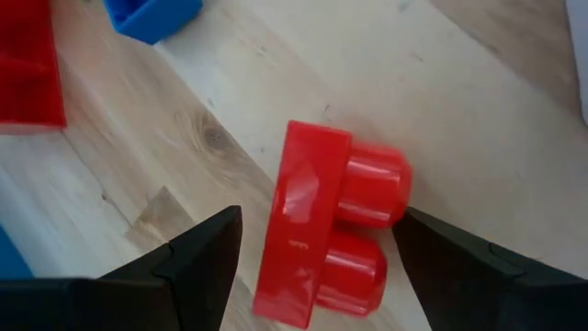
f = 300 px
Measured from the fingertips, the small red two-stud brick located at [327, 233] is 2.1 centimetres away.
